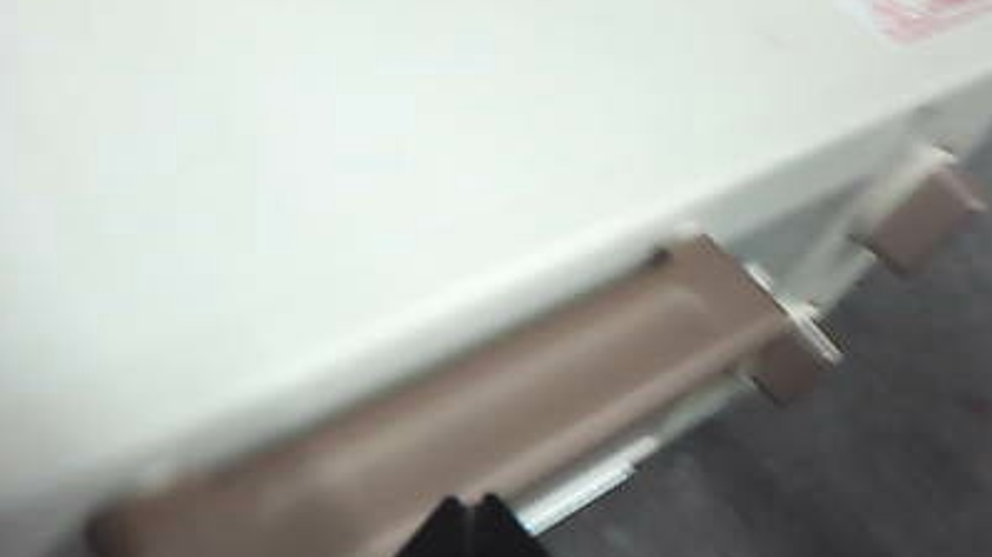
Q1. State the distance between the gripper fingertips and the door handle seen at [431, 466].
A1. 5.6 cm

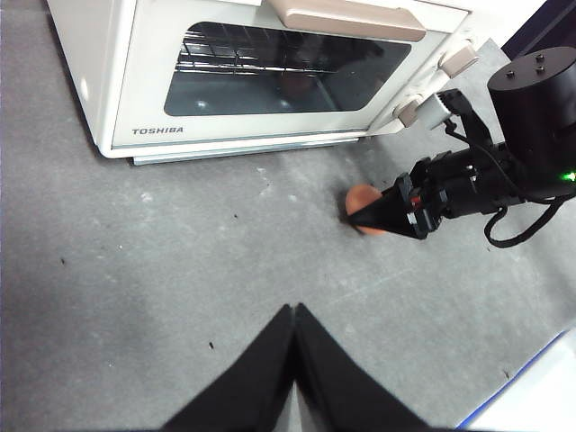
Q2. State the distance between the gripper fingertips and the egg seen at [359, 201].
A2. 32.6 cm

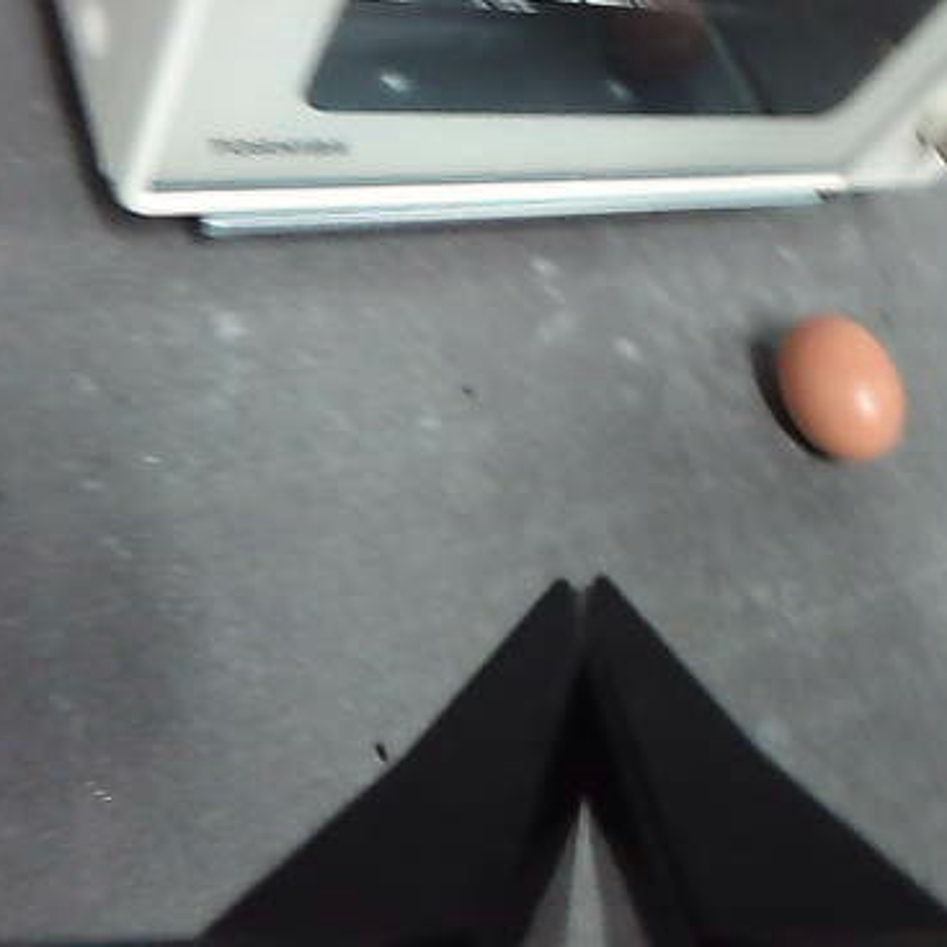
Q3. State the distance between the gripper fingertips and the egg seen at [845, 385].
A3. 33.2 cm

